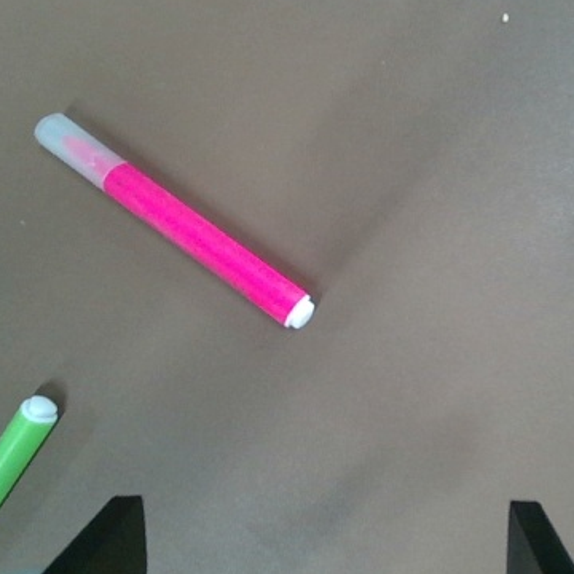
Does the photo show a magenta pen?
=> yep
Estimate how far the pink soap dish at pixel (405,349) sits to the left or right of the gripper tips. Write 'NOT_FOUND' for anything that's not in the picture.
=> NOT_FOUND
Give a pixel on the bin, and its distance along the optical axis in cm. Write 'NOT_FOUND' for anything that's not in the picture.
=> NOT_FOUND
